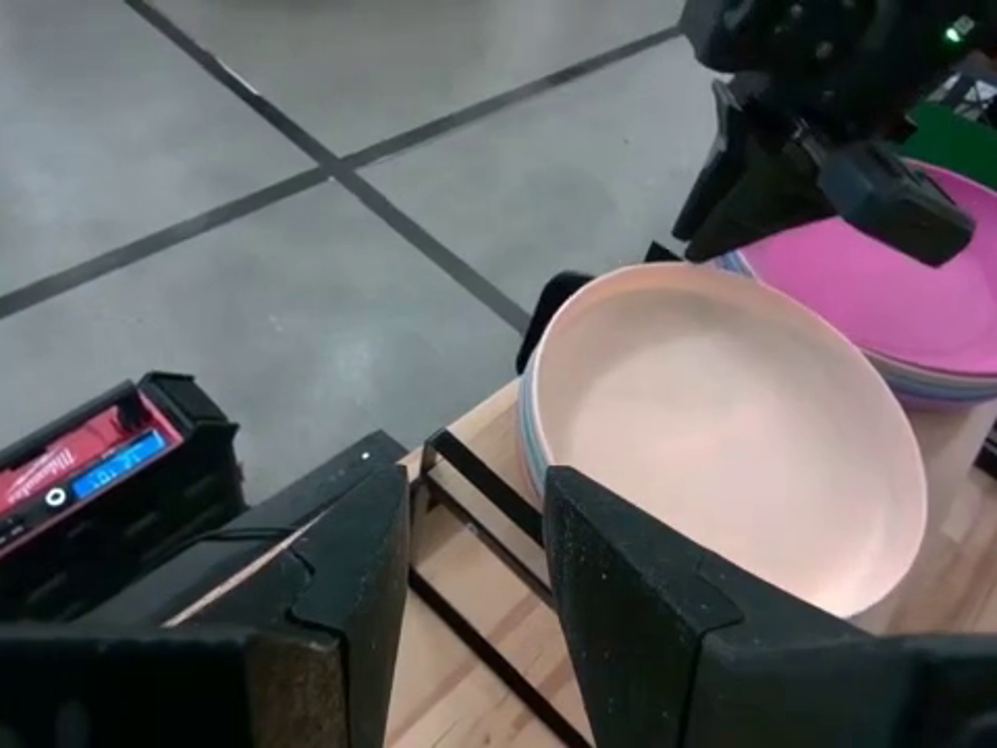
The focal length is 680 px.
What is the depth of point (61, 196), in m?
1.923
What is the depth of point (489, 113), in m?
2.464
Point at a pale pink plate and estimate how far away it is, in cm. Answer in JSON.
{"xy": [713, 404], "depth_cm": 33.4}
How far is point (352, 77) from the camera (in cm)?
251.2
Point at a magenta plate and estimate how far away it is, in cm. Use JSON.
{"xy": [981, 314], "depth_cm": 38.7}
